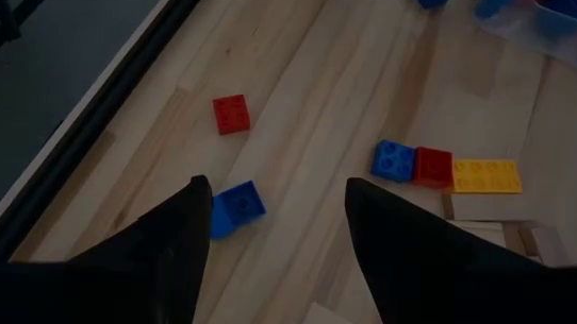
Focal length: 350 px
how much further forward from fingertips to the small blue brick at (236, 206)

16.0 centimeters

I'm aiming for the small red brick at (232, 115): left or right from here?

left

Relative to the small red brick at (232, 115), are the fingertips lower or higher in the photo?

lower

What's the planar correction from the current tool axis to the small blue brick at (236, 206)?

left: 2.4 centimeters and down: 10.2 centimeters

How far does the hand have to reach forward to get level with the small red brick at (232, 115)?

22.6 centimeters

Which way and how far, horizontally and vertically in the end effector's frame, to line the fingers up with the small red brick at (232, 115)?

left: 3.0 centimeters and down: 4.0 centimeters

